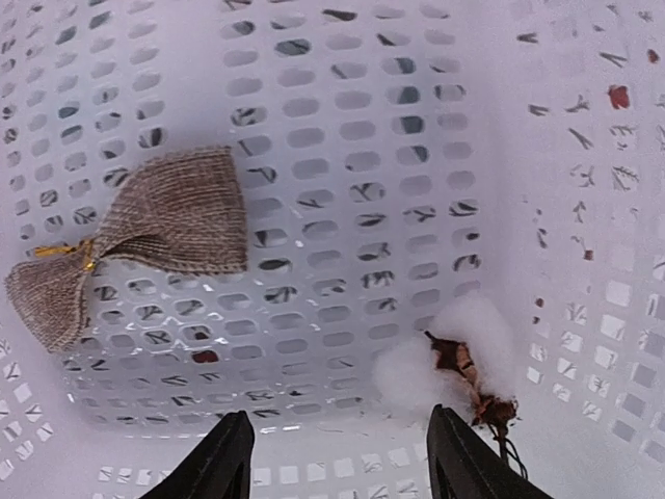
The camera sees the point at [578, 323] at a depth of 3.6 inches.
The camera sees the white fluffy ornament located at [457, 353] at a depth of 4.6 inches.
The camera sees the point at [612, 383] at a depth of 3.1 inches.
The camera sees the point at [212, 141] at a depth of 4.0 inches.
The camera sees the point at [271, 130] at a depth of 4.0 inches.
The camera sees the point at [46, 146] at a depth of 3.8 inches.
